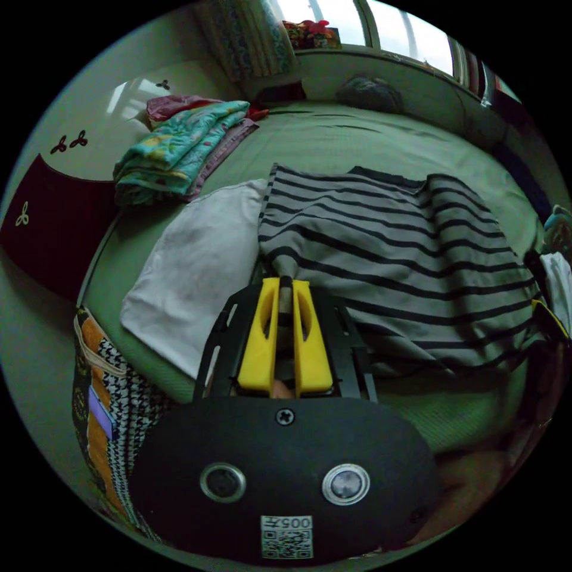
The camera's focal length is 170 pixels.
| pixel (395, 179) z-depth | 265 millimeters |
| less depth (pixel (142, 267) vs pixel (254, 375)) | Pixel (254, 375) |
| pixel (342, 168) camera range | 299 millimeters |
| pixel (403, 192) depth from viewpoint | 251 millimeters |
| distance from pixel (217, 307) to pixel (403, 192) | 401 millimeters |
